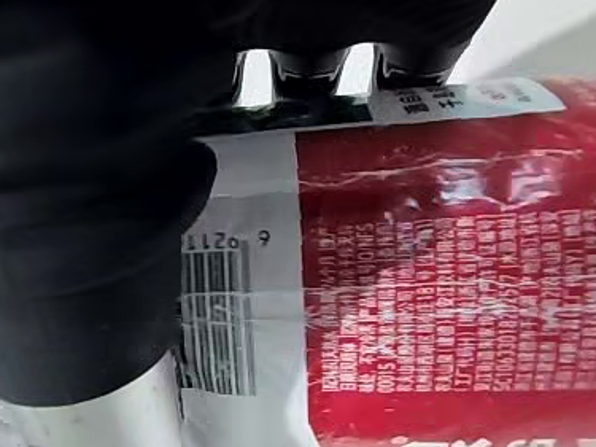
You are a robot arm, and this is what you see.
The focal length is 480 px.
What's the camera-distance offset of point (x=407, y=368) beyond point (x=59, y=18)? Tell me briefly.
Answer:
I'd say 3.5 centimetres.
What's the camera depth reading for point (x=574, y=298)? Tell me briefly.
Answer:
Depth: 8.0 centimetres.
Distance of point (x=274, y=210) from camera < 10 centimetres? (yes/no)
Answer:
yes
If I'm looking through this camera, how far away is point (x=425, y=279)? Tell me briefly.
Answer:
Roughly 7.6 centimetres from the viewpoint.
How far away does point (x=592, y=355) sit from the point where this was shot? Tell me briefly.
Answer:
Somewhere near 8.1 centimetres.
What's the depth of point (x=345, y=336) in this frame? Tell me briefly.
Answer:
Point (x=345, y=336) sits about 7.6 centimetres away.
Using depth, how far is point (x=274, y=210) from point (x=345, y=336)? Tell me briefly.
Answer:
Roughly 2.3 centimetres in a straight line.
